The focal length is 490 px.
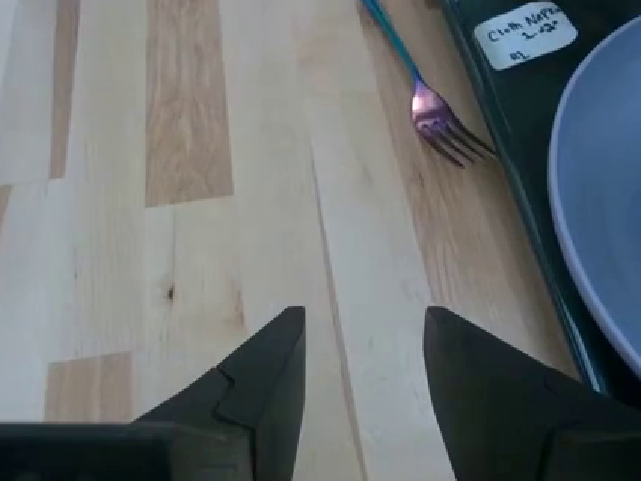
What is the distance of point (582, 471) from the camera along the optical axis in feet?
0.168

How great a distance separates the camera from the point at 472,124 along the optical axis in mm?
269

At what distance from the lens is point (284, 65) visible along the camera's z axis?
299 millimetres

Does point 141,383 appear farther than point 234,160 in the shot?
No

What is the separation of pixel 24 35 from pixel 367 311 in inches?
11.71

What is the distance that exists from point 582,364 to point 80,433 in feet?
0.671

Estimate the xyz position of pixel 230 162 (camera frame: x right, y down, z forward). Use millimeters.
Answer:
(-50, -43, 266)

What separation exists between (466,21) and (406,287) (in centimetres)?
17.7

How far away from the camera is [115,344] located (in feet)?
0.724

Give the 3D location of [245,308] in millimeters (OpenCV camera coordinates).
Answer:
(-35, 32, 226)

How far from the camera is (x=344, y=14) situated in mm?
319

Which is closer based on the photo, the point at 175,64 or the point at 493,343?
the point at 493,343

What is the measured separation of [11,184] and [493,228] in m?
0.260

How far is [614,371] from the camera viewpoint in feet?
0.628

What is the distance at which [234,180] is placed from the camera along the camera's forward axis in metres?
0.260

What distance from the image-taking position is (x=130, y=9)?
0.332m

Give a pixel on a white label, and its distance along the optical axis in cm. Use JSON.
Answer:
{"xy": [527, 33], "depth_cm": 28.0}

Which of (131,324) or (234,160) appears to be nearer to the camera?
(131,324)
